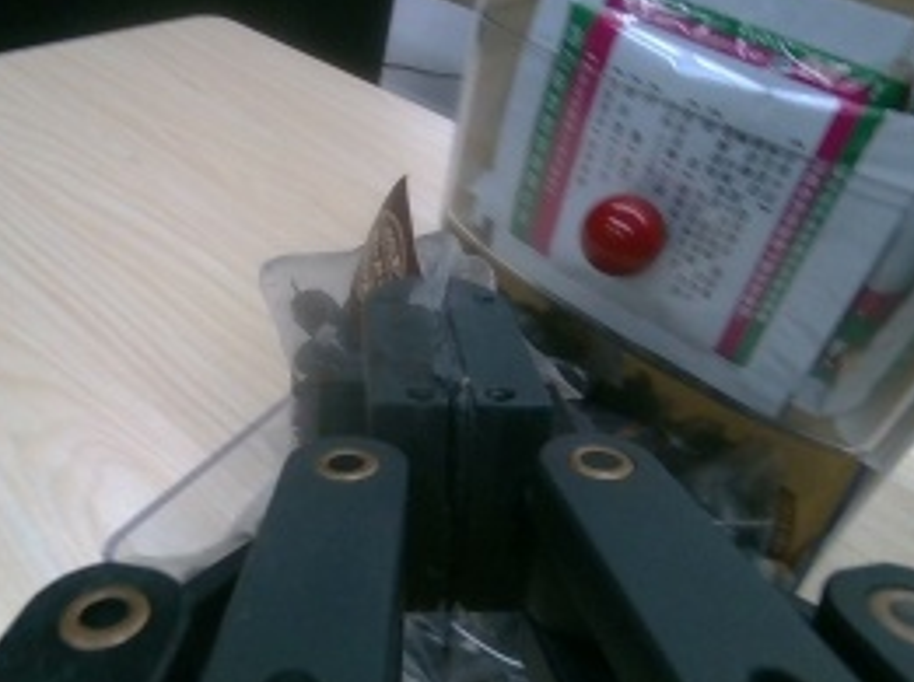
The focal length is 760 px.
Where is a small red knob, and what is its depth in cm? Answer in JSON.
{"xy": [621, 225], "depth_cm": 15.6}
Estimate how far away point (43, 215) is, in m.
0.38
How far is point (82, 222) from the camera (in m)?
0.38
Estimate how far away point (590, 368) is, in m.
0.22
